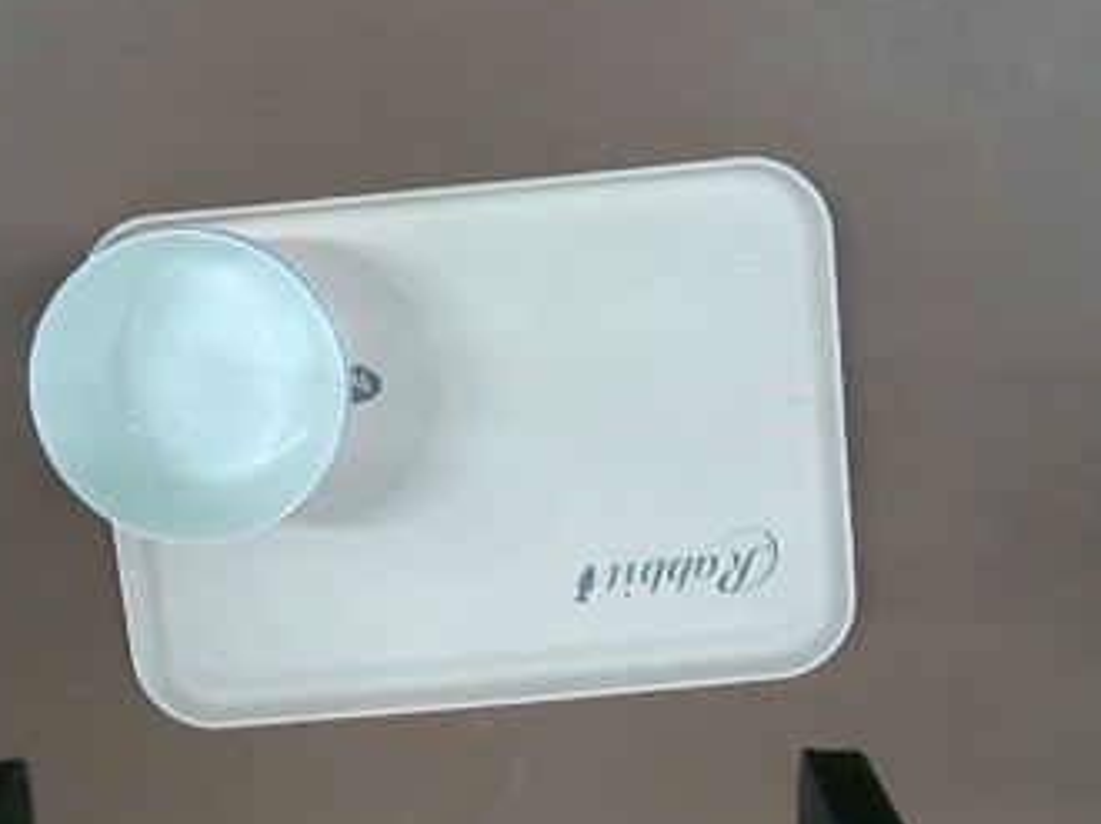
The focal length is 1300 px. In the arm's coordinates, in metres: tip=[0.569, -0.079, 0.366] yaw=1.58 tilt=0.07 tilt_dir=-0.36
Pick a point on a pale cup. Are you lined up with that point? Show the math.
Pale cup: pixel (191, 388)
Spot straight below the gripper: (503, 300)
Gap right in the picture ≈ -0.126 m
Gap up in the picture ≈ -0.030 m
Picture right, in the arm's axes = (cos(yaw), sin(yaw)) = (cos(1.58), sin(1.58)) = (-0.009, 1.000)
Picture up, in the arm's axes = (-sin(yaw), cos(yaw)) = (-1.000, -0.009)
Move = gap right × picture right + gap up × picture up = -0.126 × (-0.009, 1.000) + (-0.030) × (-1.000, -0.009) = (0.031, -0.126) m
New position = tip + move = (0.569, -0.079) + (0.031, -0.126) = (0.600, -0.205) m
Length of the move = √(0.031² + (-0.126)²) = 0.130 m
Lined up (within 0.02 m)? 0.130 ≥ 0.02, so no
